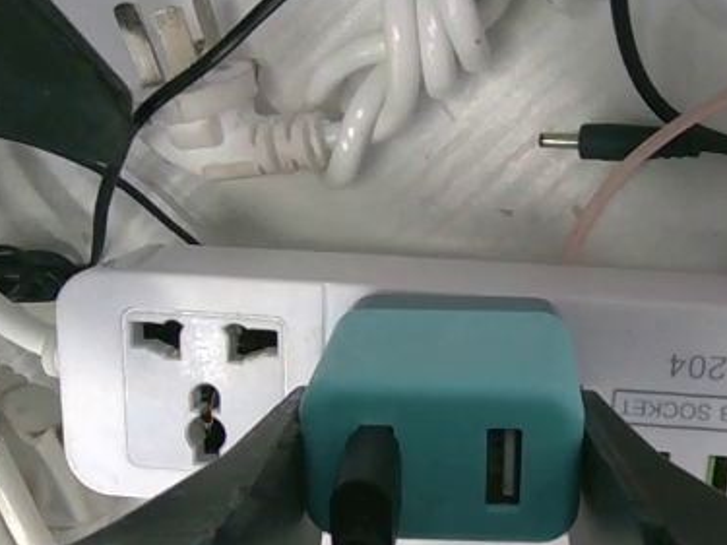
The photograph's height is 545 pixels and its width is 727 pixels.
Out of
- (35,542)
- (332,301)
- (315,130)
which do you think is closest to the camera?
(332,301)

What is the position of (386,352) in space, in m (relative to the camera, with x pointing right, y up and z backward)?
(0.004, -0.012, -0.128)

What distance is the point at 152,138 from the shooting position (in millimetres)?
198

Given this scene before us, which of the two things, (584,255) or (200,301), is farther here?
(584,255)

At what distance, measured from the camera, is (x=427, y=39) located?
0.546 ft

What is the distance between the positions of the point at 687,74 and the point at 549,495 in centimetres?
10.8

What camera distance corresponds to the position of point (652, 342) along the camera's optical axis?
150 mm

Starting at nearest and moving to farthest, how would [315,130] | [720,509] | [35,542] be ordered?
1. [720,509]
2. [315,130]
3. [35,542]

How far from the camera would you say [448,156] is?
19.7 cm

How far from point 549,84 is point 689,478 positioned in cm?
11.4

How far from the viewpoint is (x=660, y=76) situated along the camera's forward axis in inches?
7.06

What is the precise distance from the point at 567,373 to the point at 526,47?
0.095m

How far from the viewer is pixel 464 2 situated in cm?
16.1

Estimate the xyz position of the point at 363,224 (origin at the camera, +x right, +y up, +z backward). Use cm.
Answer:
(0.1, 1.2, -20.5)

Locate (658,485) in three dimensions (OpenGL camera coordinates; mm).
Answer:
(34, -25, -93)

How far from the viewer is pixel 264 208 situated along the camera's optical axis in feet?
0.693

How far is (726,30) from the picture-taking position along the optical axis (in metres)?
0.174

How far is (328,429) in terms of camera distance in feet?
0.388

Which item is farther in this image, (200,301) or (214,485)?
(200,301)

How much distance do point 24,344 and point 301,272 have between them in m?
0.079

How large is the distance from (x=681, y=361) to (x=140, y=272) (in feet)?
0.351

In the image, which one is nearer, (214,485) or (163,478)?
(214,485)

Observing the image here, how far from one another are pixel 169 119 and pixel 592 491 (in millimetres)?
124
